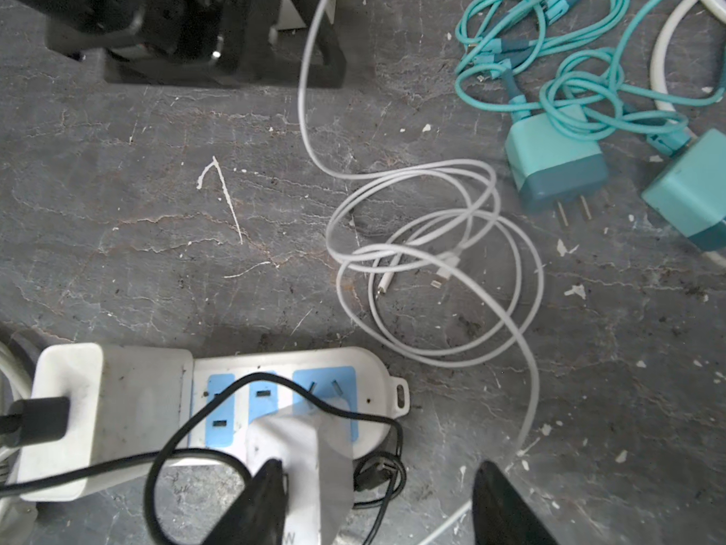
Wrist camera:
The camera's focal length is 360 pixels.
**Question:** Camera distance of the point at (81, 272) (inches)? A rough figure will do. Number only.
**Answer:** 11

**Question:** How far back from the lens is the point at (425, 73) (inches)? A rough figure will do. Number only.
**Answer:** 10

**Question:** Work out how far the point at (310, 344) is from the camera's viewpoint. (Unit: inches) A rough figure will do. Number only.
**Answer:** 9

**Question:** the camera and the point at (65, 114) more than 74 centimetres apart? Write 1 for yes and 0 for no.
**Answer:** 0

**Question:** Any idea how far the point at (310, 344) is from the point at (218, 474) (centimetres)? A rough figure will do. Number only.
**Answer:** 9

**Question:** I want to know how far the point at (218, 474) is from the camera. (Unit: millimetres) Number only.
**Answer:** 214

